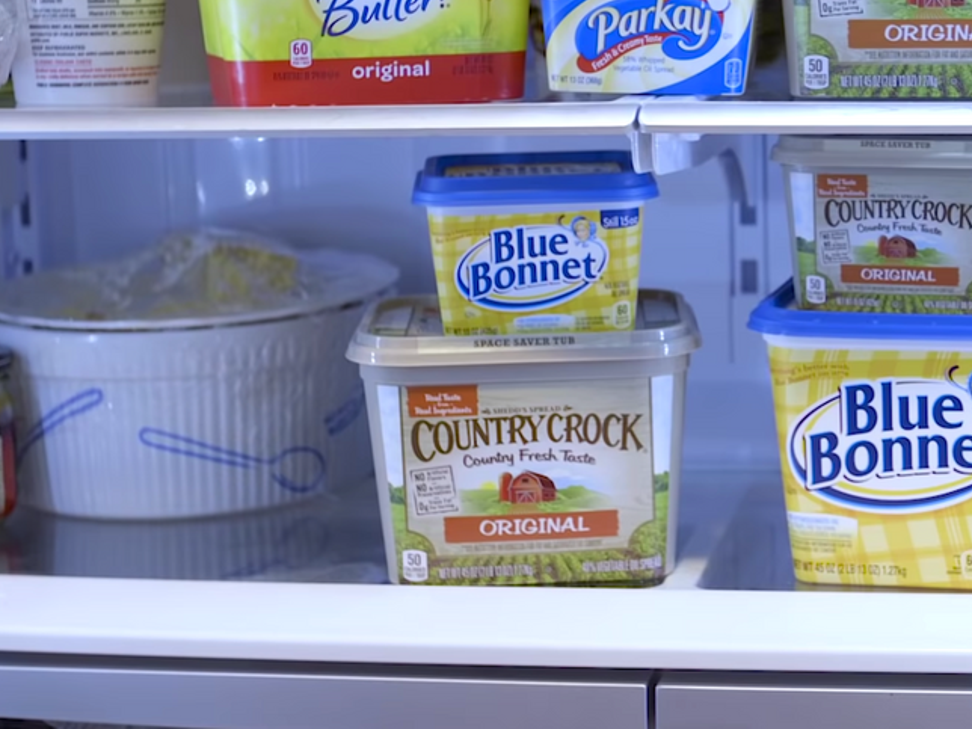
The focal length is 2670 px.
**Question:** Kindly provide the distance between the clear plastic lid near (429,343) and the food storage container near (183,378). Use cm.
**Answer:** 17.1

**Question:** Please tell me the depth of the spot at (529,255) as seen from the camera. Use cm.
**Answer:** 132.6

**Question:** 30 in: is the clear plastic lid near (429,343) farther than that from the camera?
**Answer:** Yes.

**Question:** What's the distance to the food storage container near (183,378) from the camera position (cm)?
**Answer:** 141.2

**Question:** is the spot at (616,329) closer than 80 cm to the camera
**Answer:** No.

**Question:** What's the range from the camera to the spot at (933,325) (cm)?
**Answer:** 129.4

